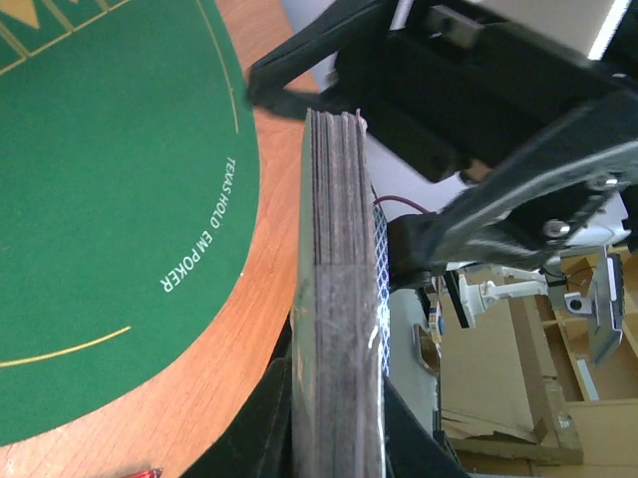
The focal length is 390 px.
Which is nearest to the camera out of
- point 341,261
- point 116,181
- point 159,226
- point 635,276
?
point 341,261

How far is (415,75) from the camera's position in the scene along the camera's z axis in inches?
6.55

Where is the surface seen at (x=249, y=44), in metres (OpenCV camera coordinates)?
(-0.082, -0.244, 0.482)

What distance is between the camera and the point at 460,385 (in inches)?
120.08

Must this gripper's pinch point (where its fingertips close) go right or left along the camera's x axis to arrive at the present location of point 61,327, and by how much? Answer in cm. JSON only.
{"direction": "left", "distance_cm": 13.8}

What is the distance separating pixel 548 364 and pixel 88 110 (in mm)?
3812

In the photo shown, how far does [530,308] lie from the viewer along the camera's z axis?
366.4 cm

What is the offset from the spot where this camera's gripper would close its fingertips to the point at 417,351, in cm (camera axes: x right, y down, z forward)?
(20.9, 19.5, 71.3)

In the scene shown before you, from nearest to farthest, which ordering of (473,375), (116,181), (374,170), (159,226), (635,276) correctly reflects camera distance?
(116,181), (159,226), (374,170), (473,375), (635,276)

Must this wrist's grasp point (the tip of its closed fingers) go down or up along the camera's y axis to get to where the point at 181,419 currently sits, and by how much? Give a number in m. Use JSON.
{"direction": "down", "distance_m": 0.088}

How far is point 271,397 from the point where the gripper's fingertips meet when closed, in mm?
27

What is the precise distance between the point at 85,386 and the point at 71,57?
206mm

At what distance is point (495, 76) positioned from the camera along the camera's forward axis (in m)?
0.14

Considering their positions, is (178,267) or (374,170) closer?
(178,267)

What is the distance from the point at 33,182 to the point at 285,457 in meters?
0.22

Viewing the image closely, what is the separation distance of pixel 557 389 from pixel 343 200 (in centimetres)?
370.2

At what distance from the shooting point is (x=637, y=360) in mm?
3199

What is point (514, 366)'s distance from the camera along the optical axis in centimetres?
310.6

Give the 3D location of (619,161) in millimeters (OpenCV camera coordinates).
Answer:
(92, -24, 117)

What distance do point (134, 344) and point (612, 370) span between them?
4.11 meters

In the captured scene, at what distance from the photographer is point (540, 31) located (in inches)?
5.51

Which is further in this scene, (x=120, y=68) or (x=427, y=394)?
(x=427, y=394)

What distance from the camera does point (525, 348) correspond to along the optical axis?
332.5 centimetres

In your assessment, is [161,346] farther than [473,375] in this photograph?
No

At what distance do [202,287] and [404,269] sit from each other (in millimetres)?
253

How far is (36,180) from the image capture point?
0.701 feet

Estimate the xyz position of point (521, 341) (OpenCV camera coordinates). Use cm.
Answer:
(180.2, 88.3, 338.3)
